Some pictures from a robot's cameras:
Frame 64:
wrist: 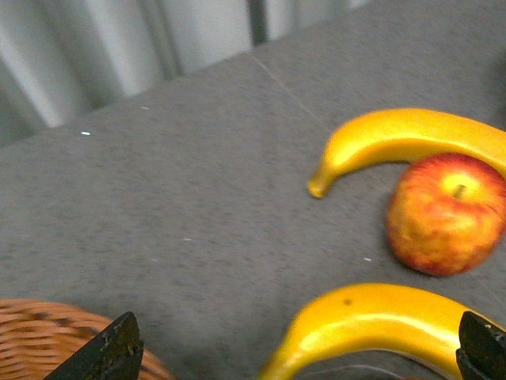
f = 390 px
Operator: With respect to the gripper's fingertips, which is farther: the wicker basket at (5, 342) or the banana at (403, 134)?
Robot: banana
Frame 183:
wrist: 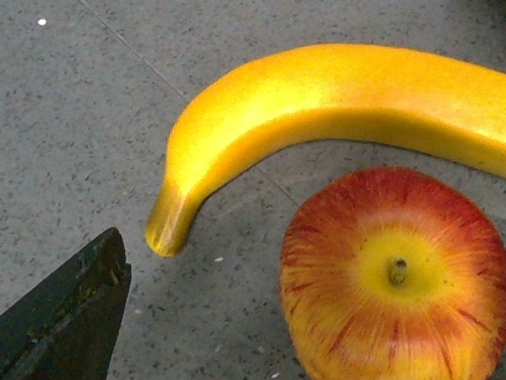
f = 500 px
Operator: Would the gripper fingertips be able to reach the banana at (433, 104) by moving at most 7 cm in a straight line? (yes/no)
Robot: No
